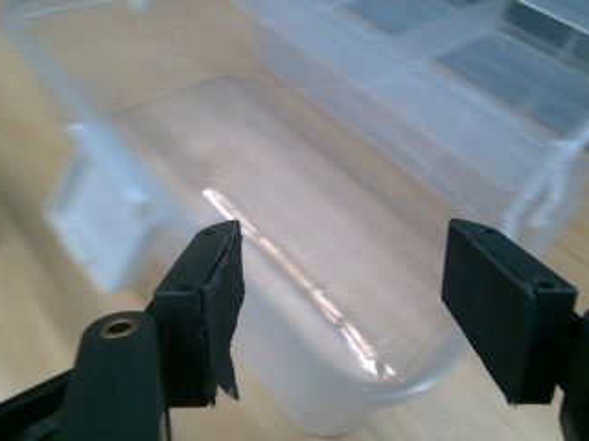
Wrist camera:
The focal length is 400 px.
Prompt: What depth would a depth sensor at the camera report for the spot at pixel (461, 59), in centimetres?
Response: ~45.0 cm

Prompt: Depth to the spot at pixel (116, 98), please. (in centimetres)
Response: ~36.2 cm

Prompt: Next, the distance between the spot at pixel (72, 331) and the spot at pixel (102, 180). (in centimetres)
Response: ~9.2 cm

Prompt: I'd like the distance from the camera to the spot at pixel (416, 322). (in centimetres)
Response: ~25.5 cm

